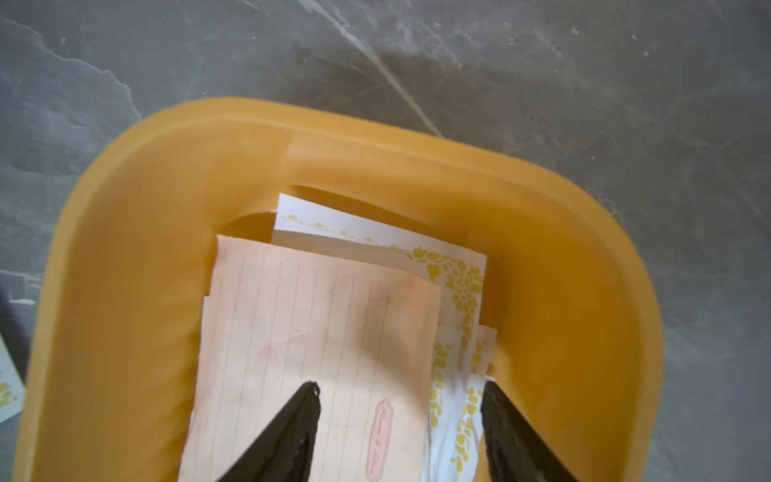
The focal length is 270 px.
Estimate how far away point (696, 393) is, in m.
0.138
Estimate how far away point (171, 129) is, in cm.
7.2
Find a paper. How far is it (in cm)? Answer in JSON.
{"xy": [306, 317], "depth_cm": 11.8}
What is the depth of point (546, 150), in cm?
13.9
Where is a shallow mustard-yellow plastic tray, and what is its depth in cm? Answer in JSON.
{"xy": [191, 176], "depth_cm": 9.1}
